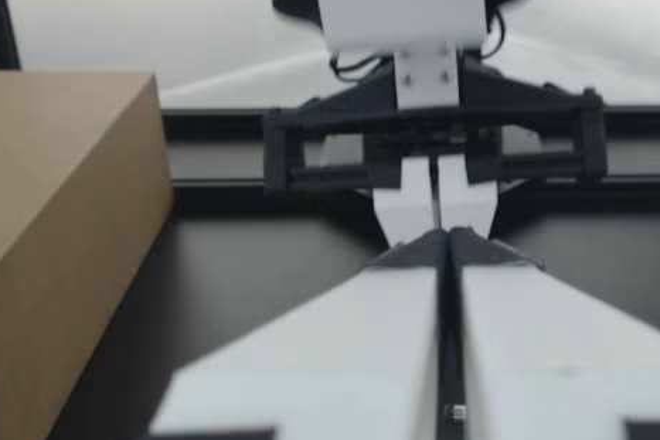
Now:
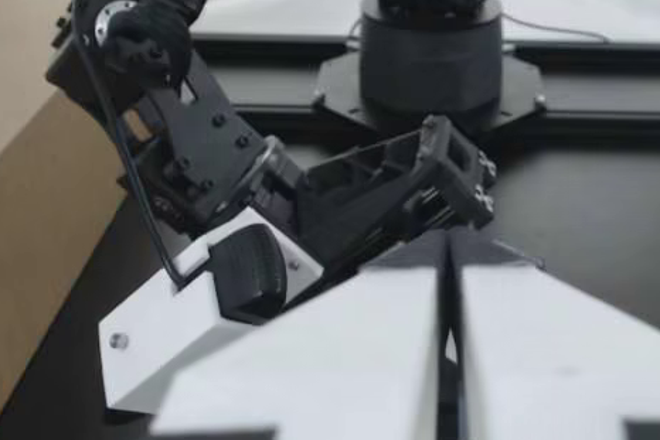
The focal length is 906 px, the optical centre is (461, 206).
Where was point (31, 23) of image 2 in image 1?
[44, 109]
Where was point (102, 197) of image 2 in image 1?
[113, 276]
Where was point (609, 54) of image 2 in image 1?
[608, 117]
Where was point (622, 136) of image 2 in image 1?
[622, 199]
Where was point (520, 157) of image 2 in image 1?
[523, 223]
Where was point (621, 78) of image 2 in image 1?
[619, 140]
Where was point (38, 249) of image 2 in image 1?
[52, 332]
